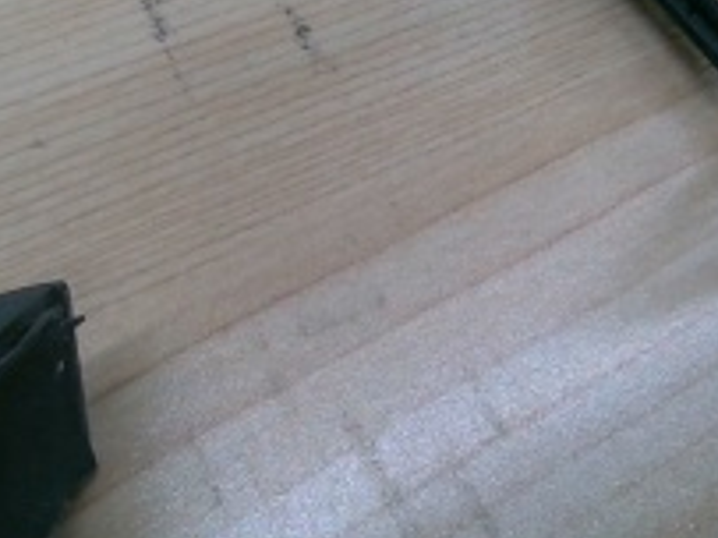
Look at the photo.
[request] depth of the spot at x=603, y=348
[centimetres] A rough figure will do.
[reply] ~10 cm
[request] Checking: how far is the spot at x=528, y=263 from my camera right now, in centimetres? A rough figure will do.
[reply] ~11 cm
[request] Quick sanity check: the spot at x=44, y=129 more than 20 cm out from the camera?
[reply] no
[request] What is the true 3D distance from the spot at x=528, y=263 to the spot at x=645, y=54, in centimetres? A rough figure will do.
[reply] ~4 cm
